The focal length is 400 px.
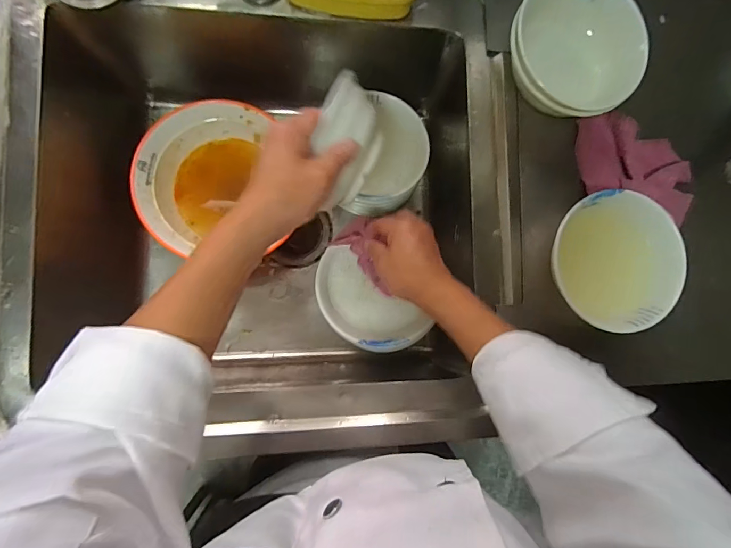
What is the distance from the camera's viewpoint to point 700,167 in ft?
1.64

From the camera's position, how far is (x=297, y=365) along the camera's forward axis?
606mm

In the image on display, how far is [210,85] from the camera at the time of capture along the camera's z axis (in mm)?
692

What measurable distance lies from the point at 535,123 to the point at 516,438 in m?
0.36

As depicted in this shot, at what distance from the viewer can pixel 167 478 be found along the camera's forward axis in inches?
10.58

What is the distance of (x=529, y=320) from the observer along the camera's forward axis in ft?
1.45

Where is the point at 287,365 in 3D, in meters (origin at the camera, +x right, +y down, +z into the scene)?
(-0.112, 0.136, 0.609)

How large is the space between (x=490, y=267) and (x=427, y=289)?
0.13 metres

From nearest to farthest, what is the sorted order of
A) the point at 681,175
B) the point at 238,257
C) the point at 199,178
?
the point at 238,257 < the point at 681,175 < the point at 199,178

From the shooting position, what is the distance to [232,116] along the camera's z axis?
59.4 cm

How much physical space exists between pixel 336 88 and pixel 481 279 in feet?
0.82

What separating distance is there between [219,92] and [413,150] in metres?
0.37

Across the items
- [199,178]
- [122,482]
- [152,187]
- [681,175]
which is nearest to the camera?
[122,482]

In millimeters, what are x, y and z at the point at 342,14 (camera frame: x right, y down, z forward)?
(-24, -297, 467)

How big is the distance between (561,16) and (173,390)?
515 millimetres

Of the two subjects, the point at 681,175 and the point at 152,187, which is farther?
the point at 152,187

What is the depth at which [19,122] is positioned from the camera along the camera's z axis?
1.446 ft

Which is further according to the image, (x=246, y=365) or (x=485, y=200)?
(x=246, y=365)

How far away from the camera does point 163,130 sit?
1.895 feet

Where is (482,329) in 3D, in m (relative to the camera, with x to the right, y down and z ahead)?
(0.101, 0.048, 0.336)

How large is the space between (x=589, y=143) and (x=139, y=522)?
53.6 cm

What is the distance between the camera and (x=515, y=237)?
1.491ft

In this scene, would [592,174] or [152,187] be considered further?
[152,187]
